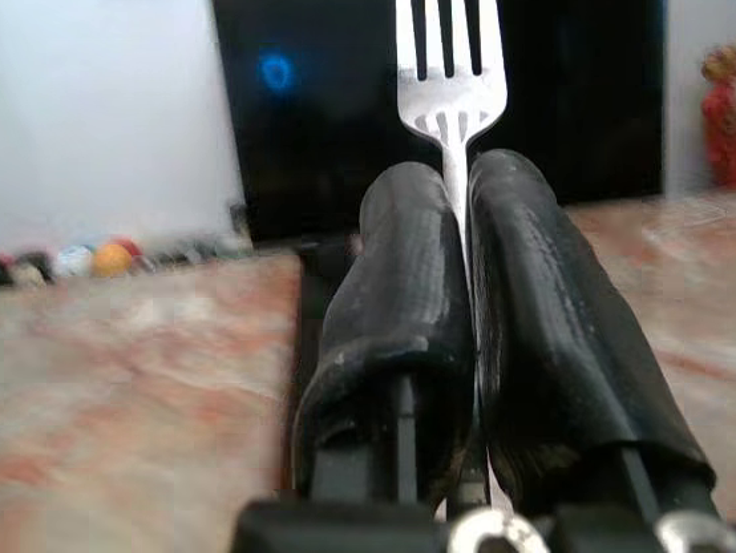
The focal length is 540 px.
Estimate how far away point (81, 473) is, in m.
0.377
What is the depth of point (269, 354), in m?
0.527
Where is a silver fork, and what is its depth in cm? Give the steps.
Position in the image: (444, 108)
Opposite edges: (397, 97), (506, 95)
Size in pixels = √((506 - 397)² + (97 - 95)²) = 109 px
Real size ≈ 2.3 cm
Distance from the camera = focal length · real size / size in pixels = 540 · 2.3 / 109 = 11.4 cm
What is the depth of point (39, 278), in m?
1.280
